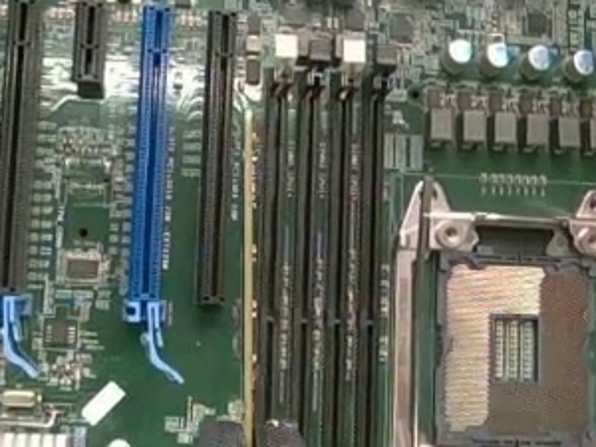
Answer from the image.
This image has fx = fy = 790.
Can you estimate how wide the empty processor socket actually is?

I'd estimate 0.047 metres.

